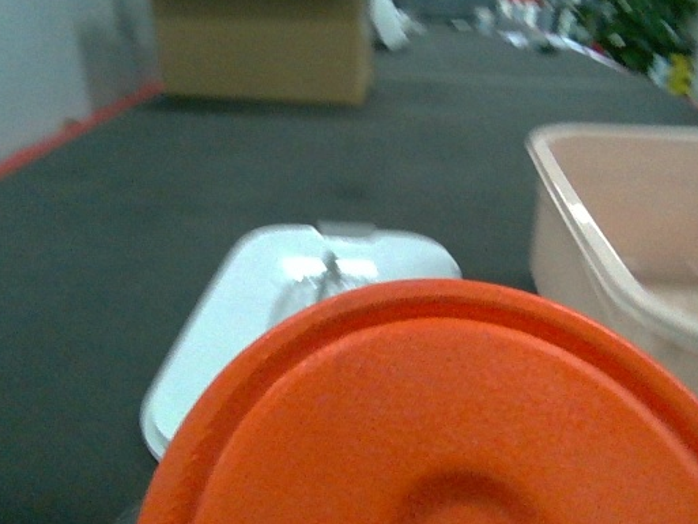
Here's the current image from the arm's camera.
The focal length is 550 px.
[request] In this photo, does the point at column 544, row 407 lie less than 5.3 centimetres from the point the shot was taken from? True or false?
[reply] false
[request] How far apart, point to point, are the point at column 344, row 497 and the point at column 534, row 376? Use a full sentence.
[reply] The distance from the point at column 344, row 497 to the point at column 534, row 376 is 3.1 centimetres.
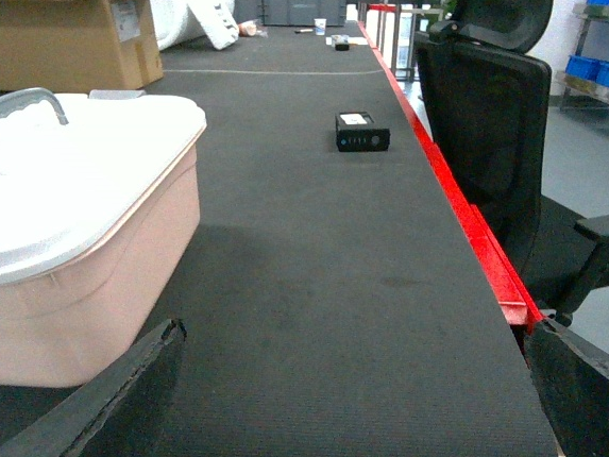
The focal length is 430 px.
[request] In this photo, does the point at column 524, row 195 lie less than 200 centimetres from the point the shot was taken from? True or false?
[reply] true
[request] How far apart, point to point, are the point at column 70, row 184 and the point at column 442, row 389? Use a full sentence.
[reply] The distance from the point at column 70, row 184 to the point at column 442, row 389 is 32.6 centimetres.
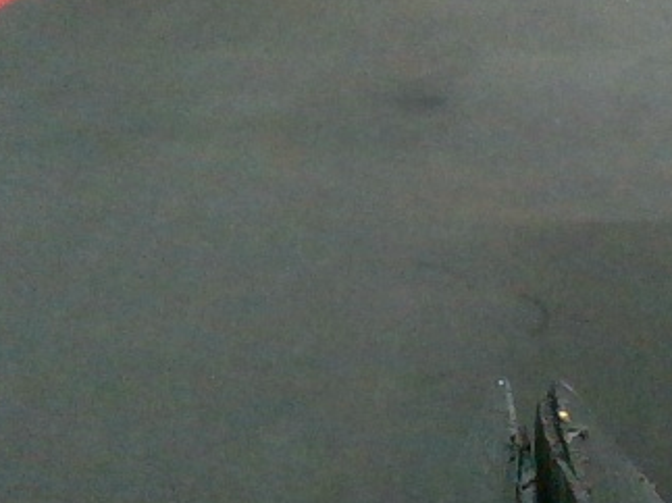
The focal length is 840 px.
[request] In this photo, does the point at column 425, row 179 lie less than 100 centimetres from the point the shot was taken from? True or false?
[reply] true
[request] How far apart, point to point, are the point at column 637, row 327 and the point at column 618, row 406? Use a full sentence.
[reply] The distance from the point at column 637, row 327 to the point at column 618, row 406 is 6.6 centimetres.
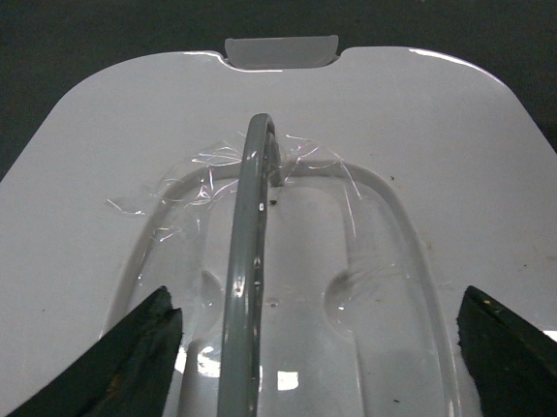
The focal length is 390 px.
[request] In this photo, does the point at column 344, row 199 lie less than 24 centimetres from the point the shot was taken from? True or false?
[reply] true
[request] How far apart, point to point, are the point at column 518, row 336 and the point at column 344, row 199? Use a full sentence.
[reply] The distance from the point at column 518, row 336 to the point at column 344, row 199 is 8.2 centimetres.
